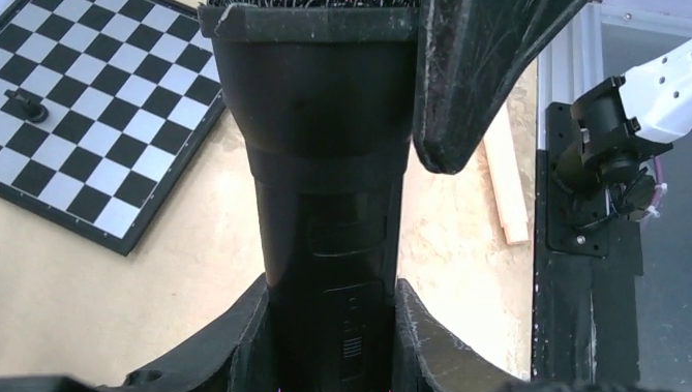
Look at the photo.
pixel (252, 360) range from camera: 7.9 centimetres.
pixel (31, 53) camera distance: 55.7 centimetres.
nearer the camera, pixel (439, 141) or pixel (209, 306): Pixel (439, 141).
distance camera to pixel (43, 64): 55.2 centimetres.
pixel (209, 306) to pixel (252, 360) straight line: 41.9 centimetres.
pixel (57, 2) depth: 58.9 centimetres.
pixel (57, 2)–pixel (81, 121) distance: 18.8 centimetres.
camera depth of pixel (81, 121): 52.3 centimetres.
